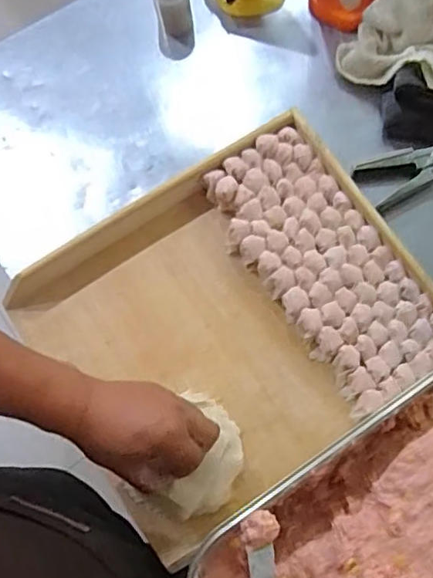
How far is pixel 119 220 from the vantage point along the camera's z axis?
2.197 feet

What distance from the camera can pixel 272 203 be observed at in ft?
2.20

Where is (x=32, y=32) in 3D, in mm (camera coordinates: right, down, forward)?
(-219, -309, 797)

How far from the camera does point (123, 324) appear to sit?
2.162 ft

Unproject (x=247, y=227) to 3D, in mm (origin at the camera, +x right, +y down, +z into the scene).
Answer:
(37, -65, 658)

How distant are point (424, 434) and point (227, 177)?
35.2 cm

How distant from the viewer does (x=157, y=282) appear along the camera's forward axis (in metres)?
0.67

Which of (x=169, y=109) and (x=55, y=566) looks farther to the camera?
(x=169, y=109)

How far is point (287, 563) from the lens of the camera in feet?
1.72

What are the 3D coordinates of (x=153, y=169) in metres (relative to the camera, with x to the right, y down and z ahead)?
(-0.070, -0.139, 0.740)

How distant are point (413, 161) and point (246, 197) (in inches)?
8.03

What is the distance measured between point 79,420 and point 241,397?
0.20 metres

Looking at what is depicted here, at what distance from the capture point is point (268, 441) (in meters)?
0.62

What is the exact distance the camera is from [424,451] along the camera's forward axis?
52.8 cm

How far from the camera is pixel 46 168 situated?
77.3 cm

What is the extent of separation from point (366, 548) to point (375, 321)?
0.23 meters

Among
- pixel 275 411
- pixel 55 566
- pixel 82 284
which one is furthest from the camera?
pixel 82 284

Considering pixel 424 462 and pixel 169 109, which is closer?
pixel 424 462

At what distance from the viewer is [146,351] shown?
65.0cm

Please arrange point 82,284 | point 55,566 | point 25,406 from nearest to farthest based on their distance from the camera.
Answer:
point 55,566 → point 25,406 → point 82,284

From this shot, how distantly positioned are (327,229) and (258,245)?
79mm

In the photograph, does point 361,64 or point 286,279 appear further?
point 361,64

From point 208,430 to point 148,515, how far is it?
0.438 ft
